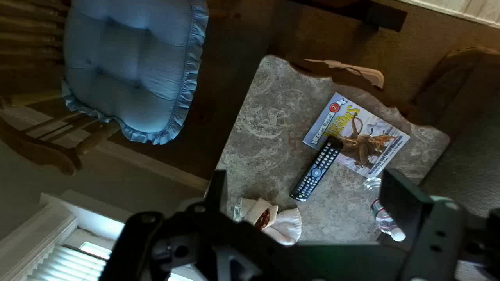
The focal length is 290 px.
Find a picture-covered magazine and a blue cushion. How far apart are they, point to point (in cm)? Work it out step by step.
Picture-covered magazine: at (363, 136), depth ~ 73.7 cm
Blue cushion: at (133, 66), depth ~ 86.3 cm
Offset across the image ~ 67.8 cm
Depth offset = 86.3 - 73.7 = 12.6 cm
Total distance = sqrt(offset across the image**2 + depth offset**2) = sqrt(67.8**2 + 12.6**2) = 69.0 cm
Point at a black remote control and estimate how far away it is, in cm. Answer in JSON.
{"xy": [316, 171], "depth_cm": 76.0}
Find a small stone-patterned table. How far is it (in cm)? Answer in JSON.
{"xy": [254, 136], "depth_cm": 77.0}
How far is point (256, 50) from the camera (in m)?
1.263
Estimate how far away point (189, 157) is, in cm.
147.2
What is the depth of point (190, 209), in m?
0.115
